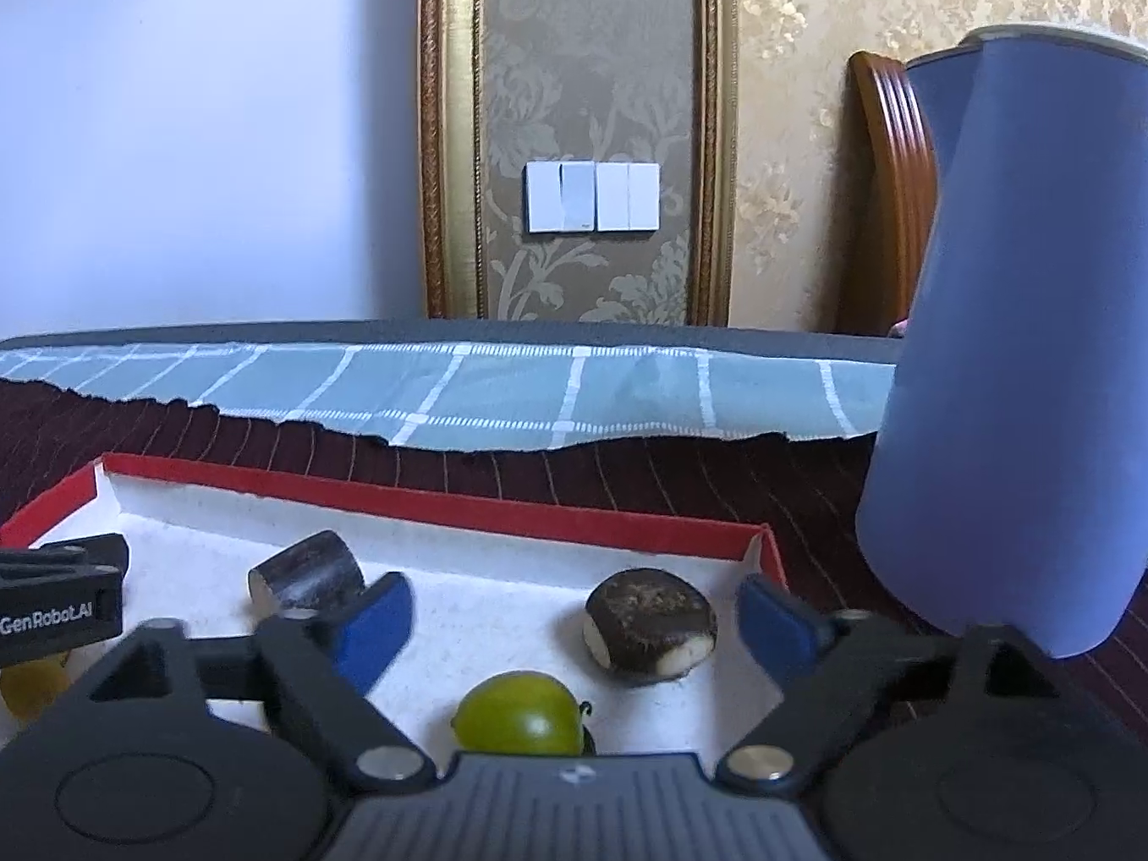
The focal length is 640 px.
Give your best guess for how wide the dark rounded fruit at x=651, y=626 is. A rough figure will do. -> The physical width of the dark rounded fruit at x=651, y=626 comes out to 4 cm.
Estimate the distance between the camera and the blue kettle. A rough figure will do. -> The blue kettle appears at a camera distance of 16 cm.
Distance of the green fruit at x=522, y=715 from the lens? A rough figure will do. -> As far as I can tell, the green fruit at x=522, y=715 is 15 cm from the camera.
